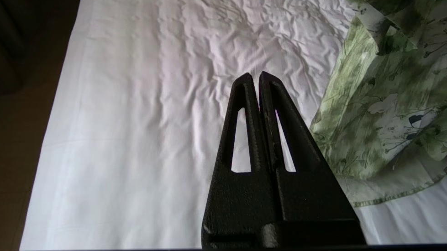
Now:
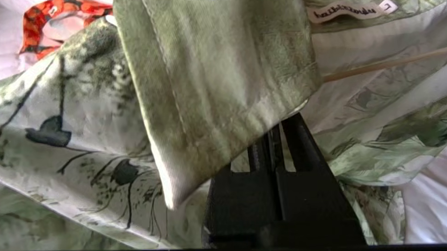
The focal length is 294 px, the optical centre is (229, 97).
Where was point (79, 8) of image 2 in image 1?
out of view
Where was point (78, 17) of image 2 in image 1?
out of view
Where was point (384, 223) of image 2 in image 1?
[433, 145]
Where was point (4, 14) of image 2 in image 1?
out of view
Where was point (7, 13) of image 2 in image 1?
out of view
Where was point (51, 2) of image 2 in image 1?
out of view
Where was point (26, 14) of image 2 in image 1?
out of view
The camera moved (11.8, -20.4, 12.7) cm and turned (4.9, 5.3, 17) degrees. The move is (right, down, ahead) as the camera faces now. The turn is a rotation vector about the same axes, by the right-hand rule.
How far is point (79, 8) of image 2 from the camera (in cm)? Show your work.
Same point in image 1: out of view, so can't triangulate
Depth by eye ≈ 83.7 cm
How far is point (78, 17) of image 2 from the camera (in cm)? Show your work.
Same point in image 1: out of view, so can't triangulate
Depth by eye ≈ 81.5 cm
